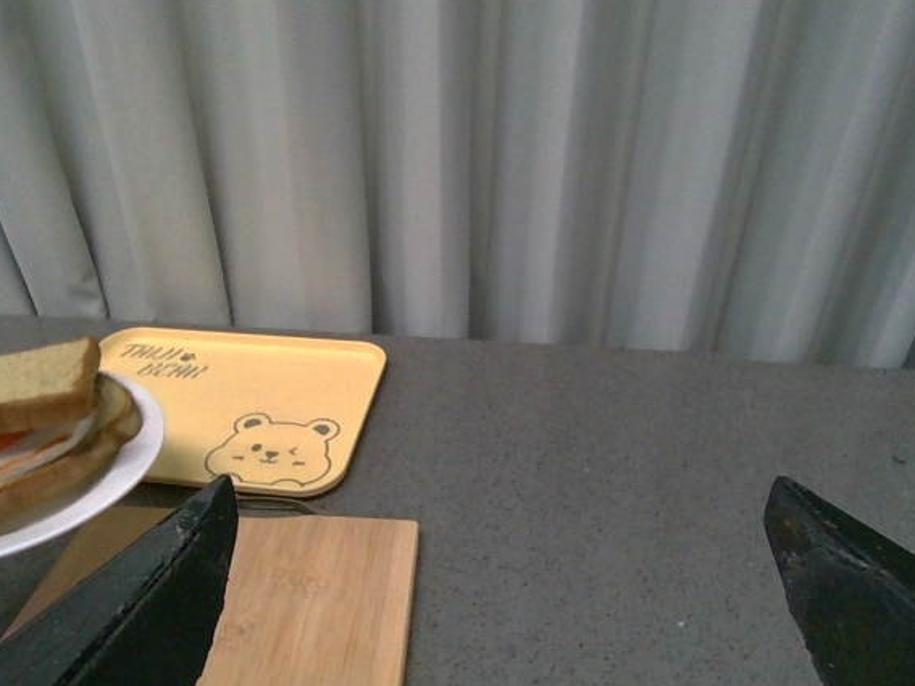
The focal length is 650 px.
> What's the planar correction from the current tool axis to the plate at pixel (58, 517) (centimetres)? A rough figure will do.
left: 22 cm / down: 19 cm
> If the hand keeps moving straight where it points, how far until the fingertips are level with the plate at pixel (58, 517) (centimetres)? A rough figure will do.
18 cm
